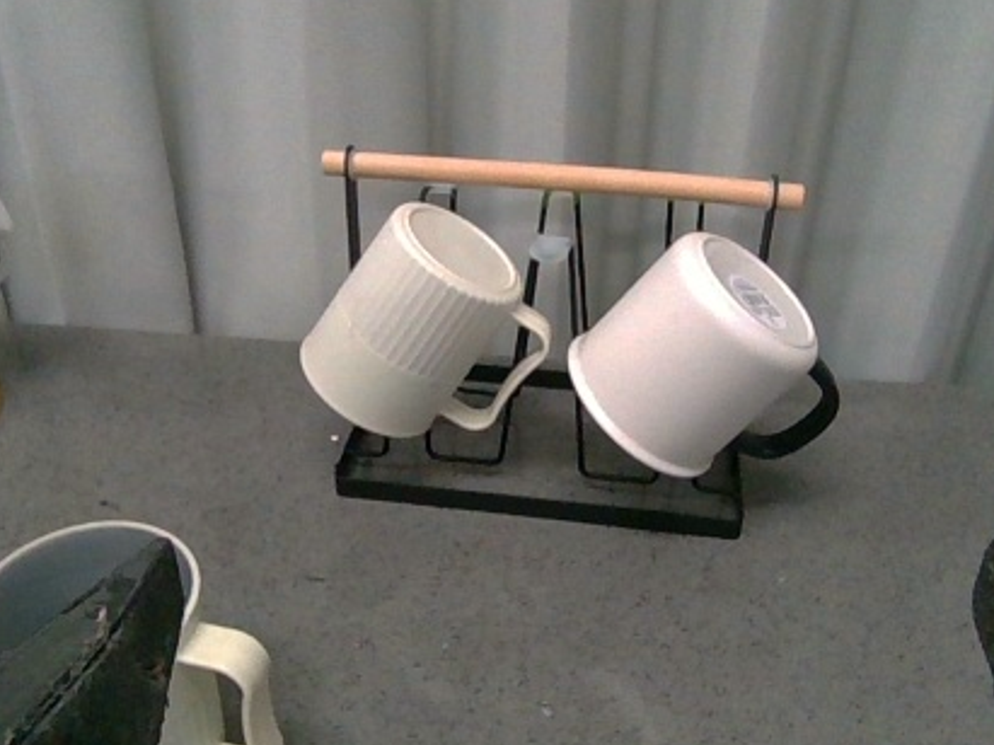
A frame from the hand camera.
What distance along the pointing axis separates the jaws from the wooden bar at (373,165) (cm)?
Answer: 41.4 cm.
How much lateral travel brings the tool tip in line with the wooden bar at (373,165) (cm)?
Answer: Left by 6.6 cm.
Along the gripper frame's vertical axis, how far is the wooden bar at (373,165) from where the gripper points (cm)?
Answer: Down by 10.2 cm.
